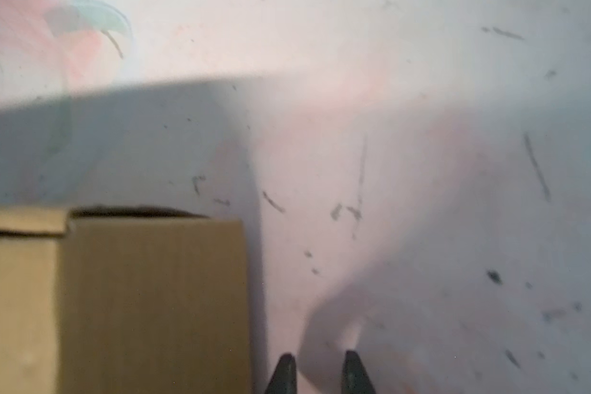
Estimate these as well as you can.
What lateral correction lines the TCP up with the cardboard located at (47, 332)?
left 4.8 centimetres
